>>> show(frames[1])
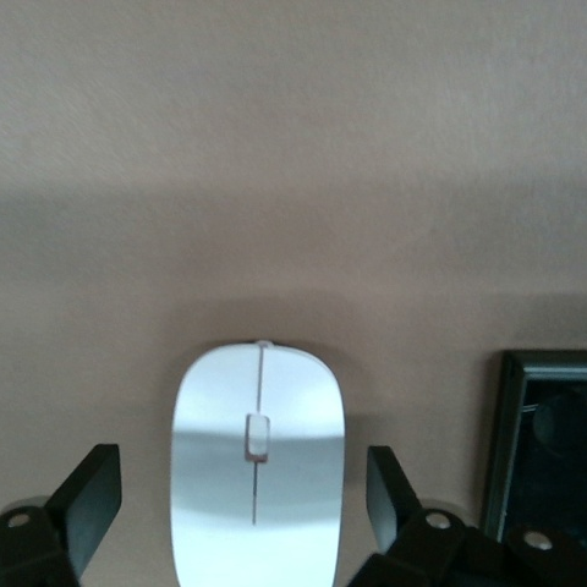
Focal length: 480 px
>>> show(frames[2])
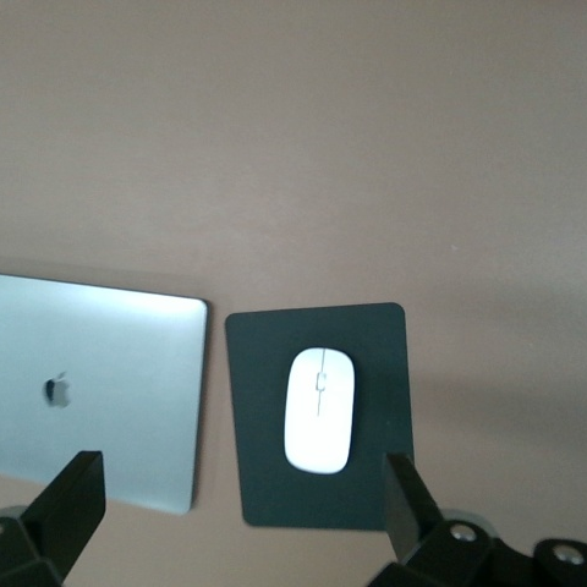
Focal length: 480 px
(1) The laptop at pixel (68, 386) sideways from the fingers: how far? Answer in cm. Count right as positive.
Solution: -19.4
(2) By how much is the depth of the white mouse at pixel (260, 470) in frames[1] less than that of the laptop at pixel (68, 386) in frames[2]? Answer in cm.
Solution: 32.1
